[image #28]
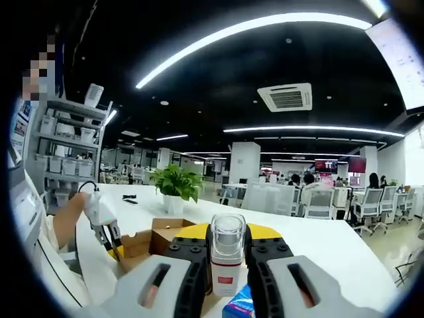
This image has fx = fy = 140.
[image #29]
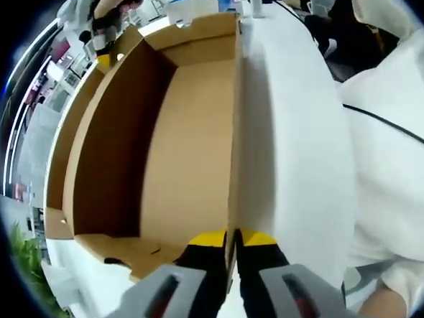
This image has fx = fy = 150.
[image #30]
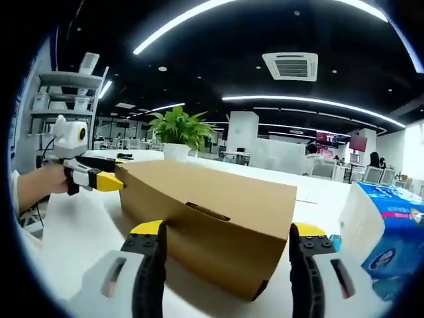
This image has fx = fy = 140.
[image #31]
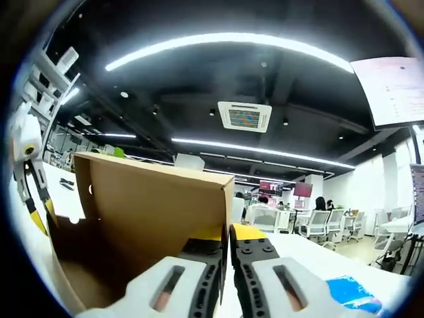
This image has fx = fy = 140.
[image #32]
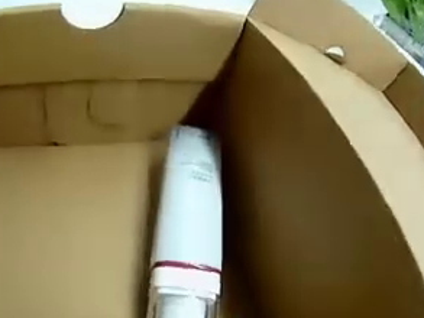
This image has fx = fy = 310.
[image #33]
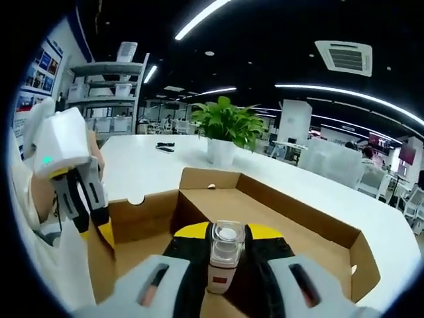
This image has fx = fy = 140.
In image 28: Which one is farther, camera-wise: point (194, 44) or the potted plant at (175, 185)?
point (194, 44)
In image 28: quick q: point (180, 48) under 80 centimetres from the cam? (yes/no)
no
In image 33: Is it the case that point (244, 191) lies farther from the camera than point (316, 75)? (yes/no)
no
